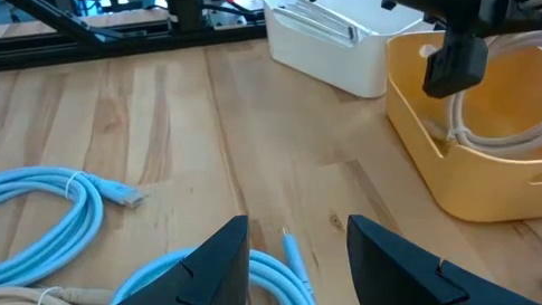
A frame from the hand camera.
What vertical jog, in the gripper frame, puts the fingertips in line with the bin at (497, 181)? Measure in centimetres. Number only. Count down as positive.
3.7
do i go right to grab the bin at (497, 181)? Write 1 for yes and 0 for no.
1
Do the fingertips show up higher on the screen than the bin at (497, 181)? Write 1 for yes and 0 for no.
0
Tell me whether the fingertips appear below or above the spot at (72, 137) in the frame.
below
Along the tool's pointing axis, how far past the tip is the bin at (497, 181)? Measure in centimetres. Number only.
13.7
